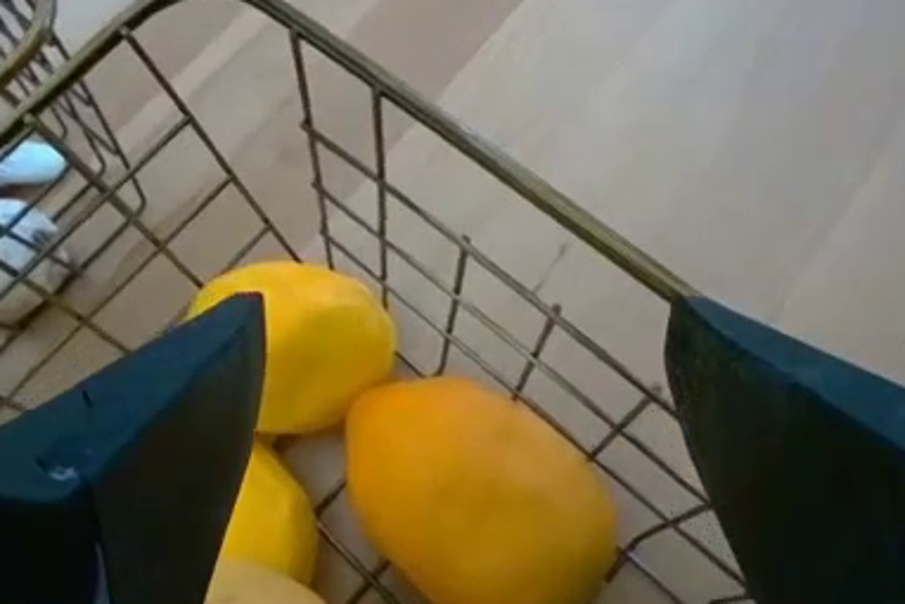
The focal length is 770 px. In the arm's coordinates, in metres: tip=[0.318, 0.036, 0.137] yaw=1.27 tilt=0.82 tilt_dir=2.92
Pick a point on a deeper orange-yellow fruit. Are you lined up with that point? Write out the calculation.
Deeper orange-yellow fruit: pixel (475, 491)
Spot straight below the gripper: (450, 445)
Error right in the image ≈ 0.007 m
Error up in the image ≈ -0.012 m
Image right, in the arm's axes = (cos(yaw), sin(yaw)) = (cos(1.27), sin(1.27)) = (0.296, 0.955)
Image up, in the arm's axes = (-sin(yaw), cos(yaw)) = (-0.955, 0.296)
Move = error right * image right + error up * image up = 0.007 * (0.296, 0.955) + (-0.012) * (-0.955, 0.296) = (0.014, 0.003) m
Goal = tip + move = (0.318, 0.036) + (0.014, 0.003) = (0.332, 0.039) m
Distance to move = sqrt(0.014^2 + 0.003^2) = 0.014 m
Lined up (within 0.02 m)? 0.014 < 0.02, so yes
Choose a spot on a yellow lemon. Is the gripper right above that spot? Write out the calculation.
Yellow lemon: pixel (299, 335)
Spot straight below the gripper: (450, 445)
Error right in the image ≈ -0.040 m
Error up in the image ≈ 0.030 m
Image right, in the arm's axes = (cos(yaw), sin(yaw)) = (cos(1.27), sin(1.27)) = (0.296, 0.955)
Image up, in the arm's axes = (-sin(yaw), cos(yaw)) = (-0.955, 0.296)
Move = error right * image right + error up * image up = -0.040 * (0.296, 0.955) + 0.030 * (-0.955, 0.296) = (-0.040, -0.029) m
Goal = tip + move = (0.318, 0.036) + (-0.040, -0.029) = (0.278, 0.007) m
Distance to move = sqrt((-0.040)^2 + (-0.029)^2) = 0.049 m
Lined up (within 0.02 m)? 0.049 >= 0.02, so no
